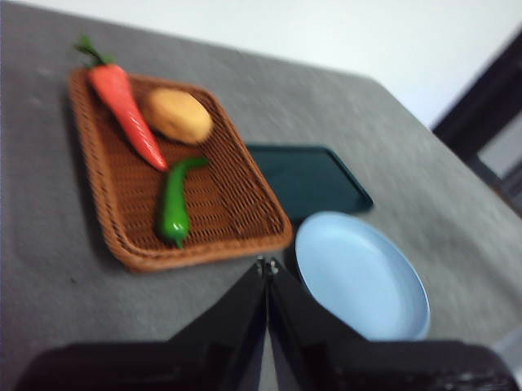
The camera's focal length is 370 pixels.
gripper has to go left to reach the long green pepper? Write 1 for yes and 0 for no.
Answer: 1
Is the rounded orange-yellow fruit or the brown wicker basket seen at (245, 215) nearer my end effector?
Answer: The brown wicker basket
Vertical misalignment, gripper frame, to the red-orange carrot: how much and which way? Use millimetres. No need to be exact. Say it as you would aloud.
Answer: Up seventeen millimetres
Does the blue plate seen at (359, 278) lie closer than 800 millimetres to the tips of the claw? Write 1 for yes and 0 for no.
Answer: 1
